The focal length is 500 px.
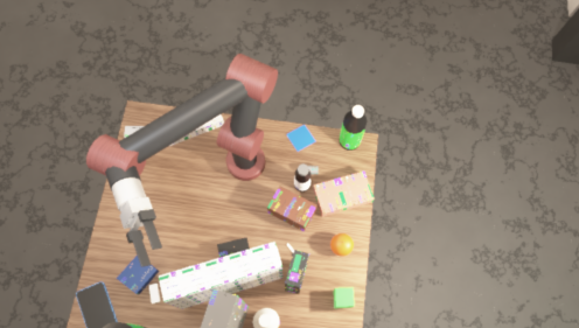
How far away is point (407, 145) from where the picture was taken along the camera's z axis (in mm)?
2288

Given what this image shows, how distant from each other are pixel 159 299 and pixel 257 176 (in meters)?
0.436

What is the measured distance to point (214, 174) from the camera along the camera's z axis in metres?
1.515

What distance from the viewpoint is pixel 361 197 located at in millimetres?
1451

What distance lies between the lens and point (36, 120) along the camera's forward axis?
7.632 feet

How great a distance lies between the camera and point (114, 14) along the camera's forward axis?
2526 millimetres

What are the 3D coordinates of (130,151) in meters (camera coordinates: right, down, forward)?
(-0.357, -0.027, 1.172)

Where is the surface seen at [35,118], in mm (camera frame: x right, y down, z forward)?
(-1107, -196, 2330)

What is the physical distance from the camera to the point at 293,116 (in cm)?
233.9

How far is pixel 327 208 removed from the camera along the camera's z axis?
56.67 inches

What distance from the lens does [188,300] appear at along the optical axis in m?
1.270

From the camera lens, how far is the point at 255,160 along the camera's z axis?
4.811ft

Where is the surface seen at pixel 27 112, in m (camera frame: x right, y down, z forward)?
(-1.146, -0.222, 2.340)

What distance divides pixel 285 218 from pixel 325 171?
204 mm
